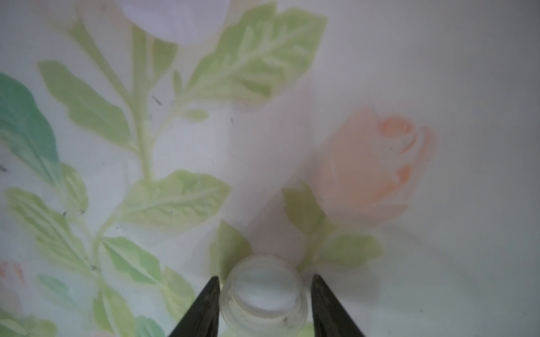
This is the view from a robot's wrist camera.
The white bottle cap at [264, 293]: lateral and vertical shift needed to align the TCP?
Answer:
To face the white bottle cap at [264, 293] head-on, the hand should translate 0.1 cm left and 0.6 cm down.
